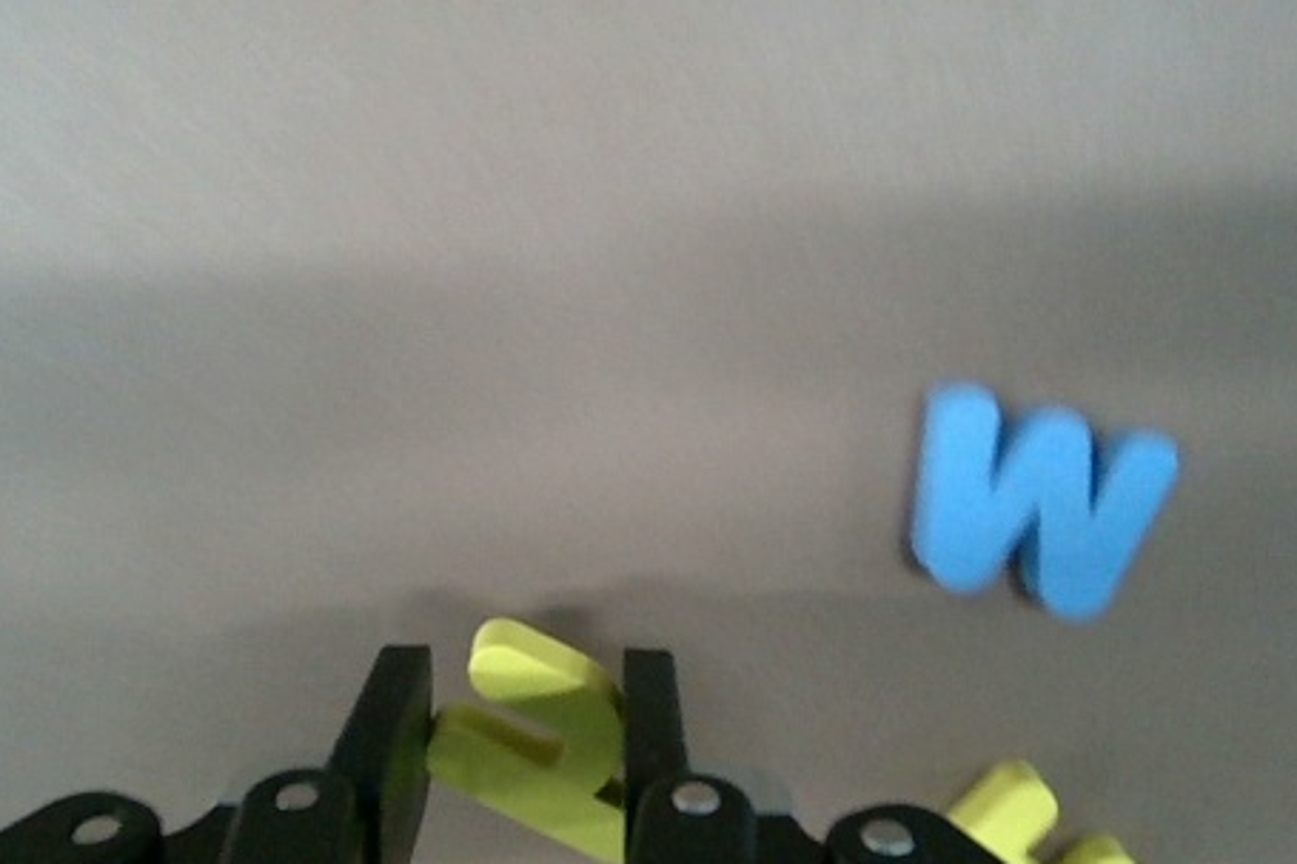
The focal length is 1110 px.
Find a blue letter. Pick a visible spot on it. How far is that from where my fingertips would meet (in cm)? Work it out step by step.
Where the fingertips would meet: pixel (524, 746), depth ≈ 16.4 cm
Blue letter: pixel (1024, 494), depth ≈ 17.4 cm
Forward = object depth - fingertip depth = 17.4 - 16.4 = 1.0 cm
Right of the fingertips ≈ 7.8 cm
Down from the fingertips ≈ -3.6 cm
Total distance = √(forward² + right² + down²) = √(1.0² + 7.8² + (-3.6)²) = 8.6 cm
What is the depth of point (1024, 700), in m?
0.186
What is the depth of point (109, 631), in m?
0.184
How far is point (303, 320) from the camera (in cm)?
17.8
